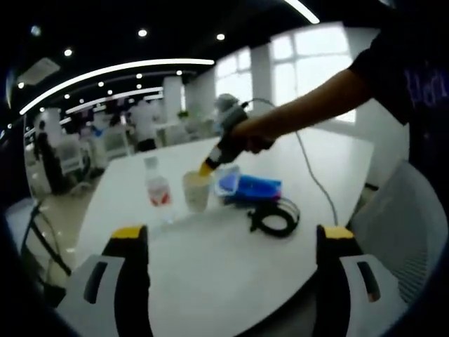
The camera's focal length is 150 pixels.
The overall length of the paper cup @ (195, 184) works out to 99 millimetres.
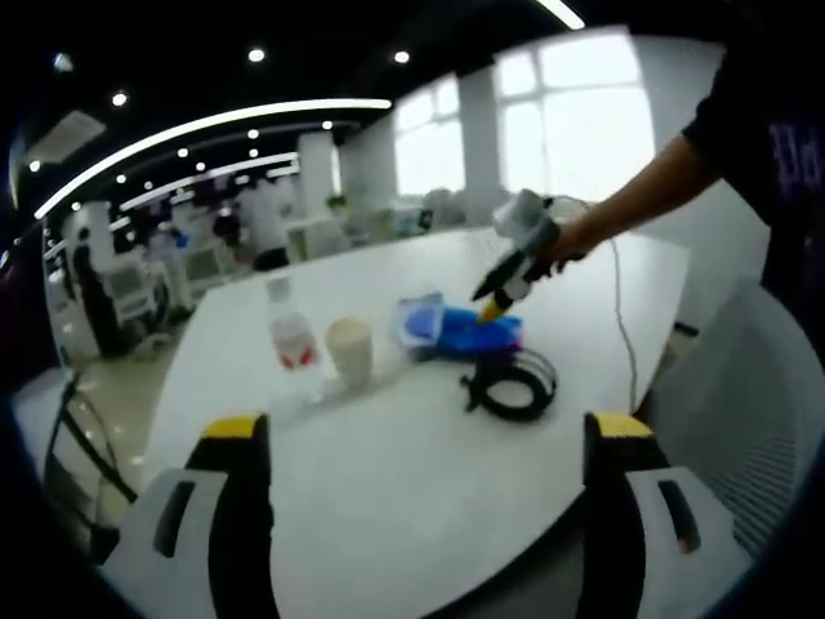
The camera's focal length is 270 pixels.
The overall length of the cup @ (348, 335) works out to 98 millimetres.
